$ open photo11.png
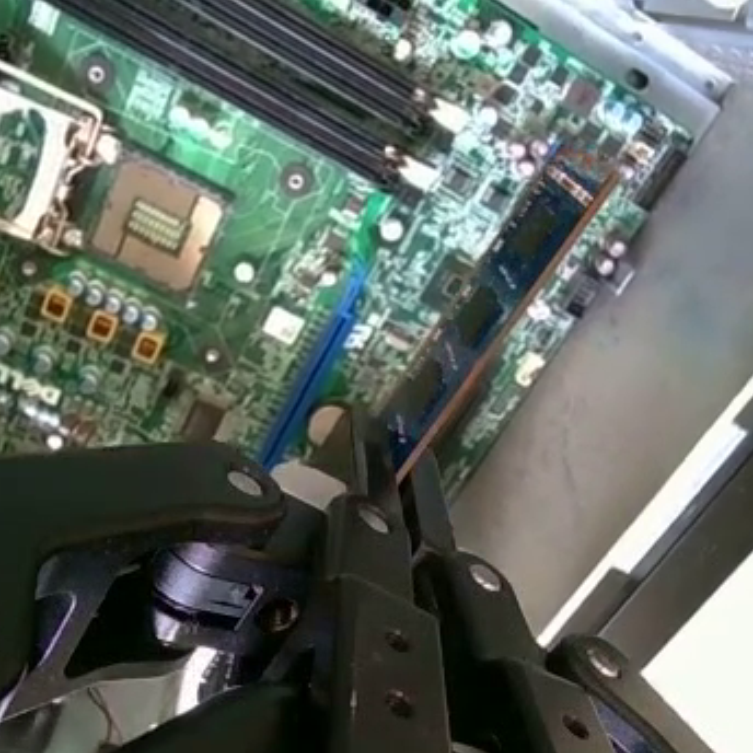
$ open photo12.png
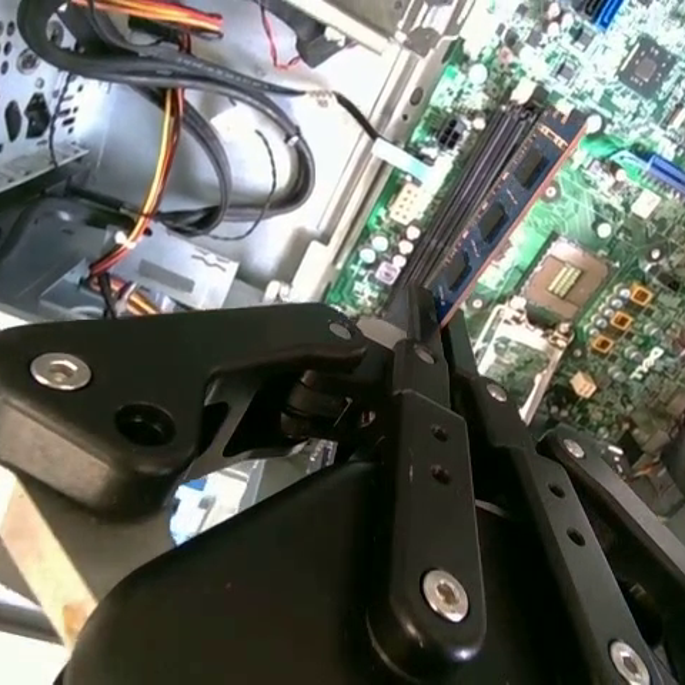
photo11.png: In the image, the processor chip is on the left.
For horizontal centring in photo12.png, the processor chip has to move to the left.
